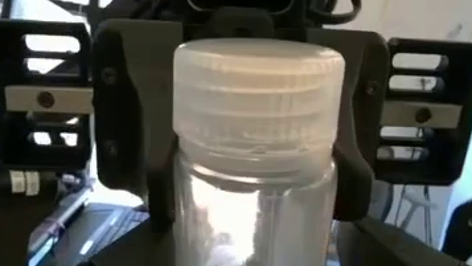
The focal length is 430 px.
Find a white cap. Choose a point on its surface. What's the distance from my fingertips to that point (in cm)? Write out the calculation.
Where the fingertips would meet: at (257, 232), depth ~ 11.0 cm
White cap: at (257, 86), depth ~ 7.9 cm
Forward = object depth - fingertip depth = 7.9 - 11.0 = -3.1 cm
Right of the fingertips ~ -0.3 cm
Down from the fingertips ~ -3.2 cm
Total distance = sqrt(forward**2 + right**2 + down**2) = sqrt((-3.1)**2 + (-0.3)**2 + (-3.2)**2) = 4.5 cm
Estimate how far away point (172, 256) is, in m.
0.089
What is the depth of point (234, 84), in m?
0.080
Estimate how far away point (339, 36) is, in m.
0.146
